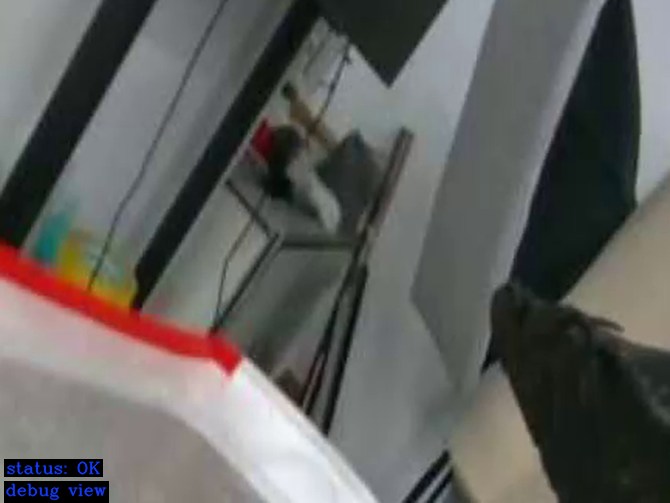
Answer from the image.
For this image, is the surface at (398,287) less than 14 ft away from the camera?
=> Yep.
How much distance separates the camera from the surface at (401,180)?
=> 9.1 ft.
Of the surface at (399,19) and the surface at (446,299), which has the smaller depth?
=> The surface at (399,19).
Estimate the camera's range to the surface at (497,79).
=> 5.8 ft.
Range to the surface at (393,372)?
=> 9.1 ft.
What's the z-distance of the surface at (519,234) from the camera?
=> 5.1 ft.
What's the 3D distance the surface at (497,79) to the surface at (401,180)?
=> 3.3 ft.
